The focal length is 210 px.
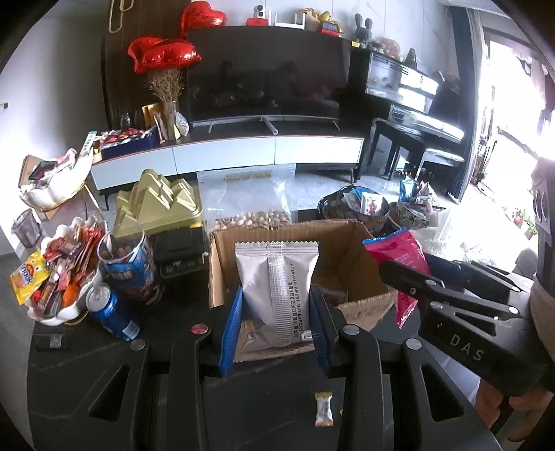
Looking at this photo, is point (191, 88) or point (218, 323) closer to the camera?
point (218, 323)

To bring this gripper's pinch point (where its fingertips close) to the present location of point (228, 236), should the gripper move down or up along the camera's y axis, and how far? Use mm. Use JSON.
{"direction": "up", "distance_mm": 34}

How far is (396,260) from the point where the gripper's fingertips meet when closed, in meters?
0.10

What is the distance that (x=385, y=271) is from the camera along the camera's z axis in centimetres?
13.6

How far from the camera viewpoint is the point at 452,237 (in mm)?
389

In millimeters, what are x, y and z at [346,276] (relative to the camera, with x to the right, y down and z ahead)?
(135, 78, 386)

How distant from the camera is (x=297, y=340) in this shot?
100mm

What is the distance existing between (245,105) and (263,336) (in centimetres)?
155.2

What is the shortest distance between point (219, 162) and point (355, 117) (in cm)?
110.3

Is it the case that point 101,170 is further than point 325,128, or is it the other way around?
point 325,128

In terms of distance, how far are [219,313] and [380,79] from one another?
1.83 metres

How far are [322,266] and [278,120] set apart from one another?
4.575ft

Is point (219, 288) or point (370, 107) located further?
point (370, 107)

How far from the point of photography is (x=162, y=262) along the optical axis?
33.9cm

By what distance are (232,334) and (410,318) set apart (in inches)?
16.55

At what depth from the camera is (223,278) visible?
1.146 feet

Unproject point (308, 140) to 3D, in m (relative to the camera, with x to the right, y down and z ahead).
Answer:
(0.216, -0.621, 1.277)

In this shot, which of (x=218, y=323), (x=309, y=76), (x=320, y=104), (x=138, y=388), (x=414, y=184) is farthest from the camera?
(x=320, y=104)

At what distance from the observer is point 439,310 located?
0.233 feet

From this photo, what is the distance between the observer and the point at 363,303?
0.705ft

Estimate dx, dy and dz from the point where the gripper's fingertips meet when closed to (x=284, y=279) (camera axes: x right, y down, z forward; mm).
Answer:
(6, -10, -13)

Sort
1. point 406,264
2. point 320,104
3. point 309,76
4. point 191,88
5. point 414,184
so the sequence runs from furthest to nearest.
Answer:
point 320,104 → point 309,76 → point 191,88 → point 414,184 → point 406,264

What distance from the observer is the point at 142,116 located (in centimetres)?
112.3

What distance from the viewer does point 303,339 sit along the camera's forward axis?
0.10 metres

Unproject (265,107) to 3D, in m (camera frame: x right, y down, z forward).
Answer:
(-0.067, -0.928, 1.335)

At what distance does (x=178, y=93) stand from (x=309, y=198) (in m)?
1.15

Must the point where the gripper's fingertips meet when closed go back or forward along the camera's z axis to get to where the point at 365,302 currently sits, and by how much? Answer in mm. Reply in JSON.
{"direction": "forward", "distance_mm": 84}
